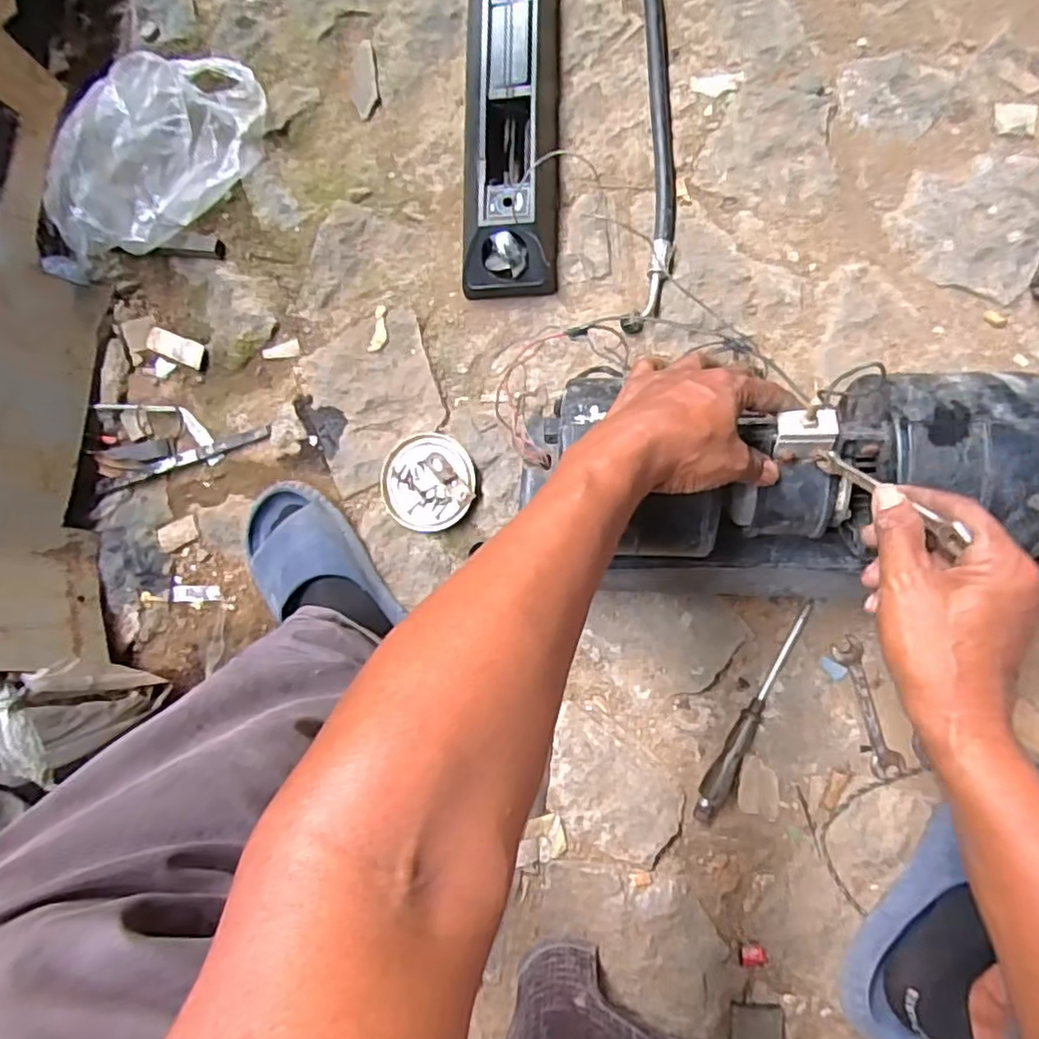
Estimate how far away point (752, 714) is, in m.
0.66
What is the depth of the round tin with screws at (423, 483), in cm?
72.5
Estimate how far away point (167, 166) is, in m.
0.69
